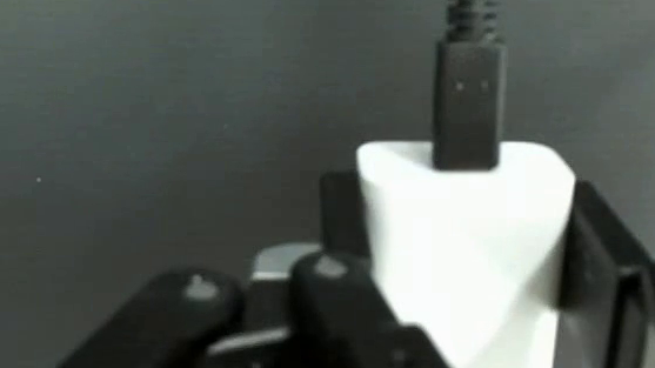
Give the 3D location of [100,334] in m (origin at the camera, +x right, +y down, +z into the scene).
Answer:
(-0.029, 0.019, 0.109)

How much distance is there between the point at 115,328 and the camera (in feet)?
0.360

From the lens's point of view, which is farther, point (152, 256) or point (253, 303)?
point (152, 256)

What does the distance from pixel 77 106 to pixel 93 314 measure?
0.086m

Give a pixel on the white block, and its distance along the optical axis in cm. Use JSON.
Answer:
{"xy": [472, 240], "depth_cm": 15.5}

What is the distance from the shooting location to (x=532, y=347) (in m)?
0.162

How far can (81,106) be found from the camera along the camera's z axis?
29.3 centimetres

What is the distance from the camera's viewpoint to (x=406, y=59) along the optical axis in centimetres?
29.9

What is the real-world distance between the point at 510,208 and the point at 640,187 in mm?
198

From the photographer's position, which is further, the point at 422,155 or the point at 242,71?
the point at 242,71

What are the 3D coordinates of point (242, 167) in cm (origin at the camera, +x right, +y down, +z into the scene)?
(-3.1, -0.6, 31.1)

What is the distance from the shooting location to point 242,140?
12.05 inches

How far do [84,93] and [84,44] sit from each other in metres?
0.018

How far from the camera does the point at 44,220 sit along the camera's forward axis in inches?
12.26

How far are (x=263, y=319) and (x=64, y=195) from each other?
204mm

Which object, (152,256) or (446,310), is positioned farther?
(152,256)

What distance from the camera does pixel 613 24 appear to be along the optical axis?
0.301 metres

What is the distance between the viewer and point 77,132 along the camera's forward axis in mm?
297
